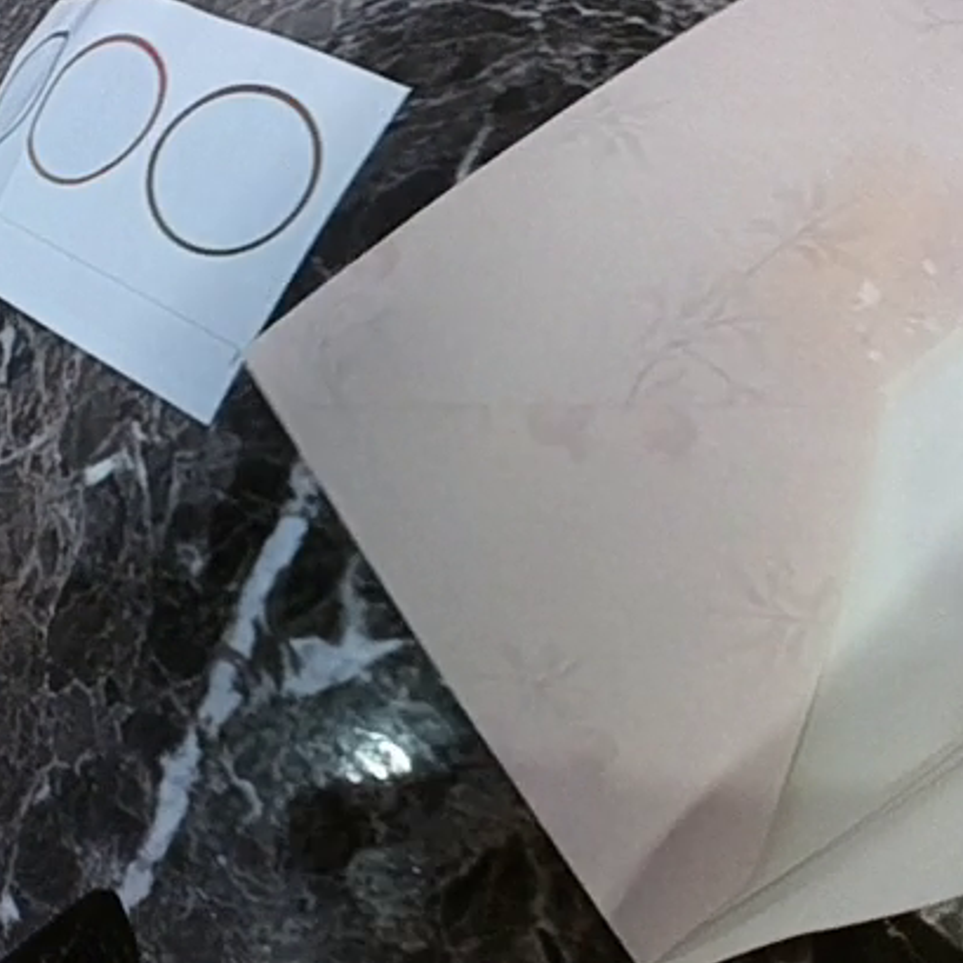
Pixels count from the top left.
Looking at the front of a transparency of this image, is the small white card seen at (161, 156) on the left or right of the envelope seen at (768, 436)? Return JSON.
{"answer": "left"}

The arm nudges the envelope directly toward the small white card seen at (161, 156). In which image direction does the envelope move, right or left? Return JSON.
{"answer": "left"}

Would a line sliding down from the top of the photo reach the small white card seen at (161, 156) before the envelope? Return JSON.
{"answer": "yes"}

